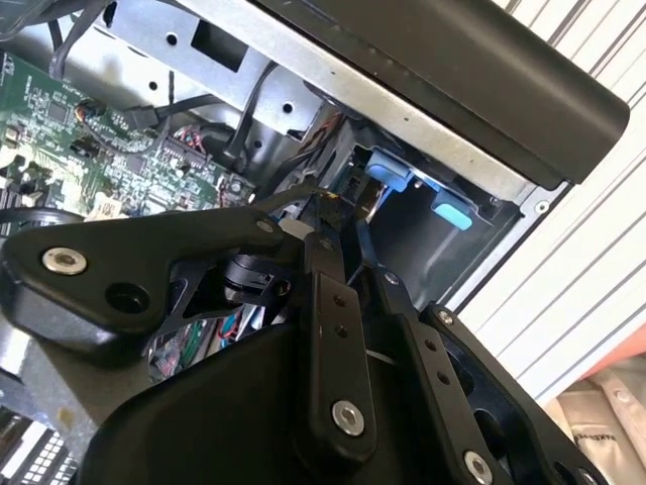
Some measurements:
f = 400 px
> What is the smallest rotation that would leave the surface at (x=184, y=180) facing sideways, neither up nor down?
89°
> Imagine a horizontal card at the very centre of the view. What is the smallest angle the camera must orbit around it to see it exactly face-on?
28°
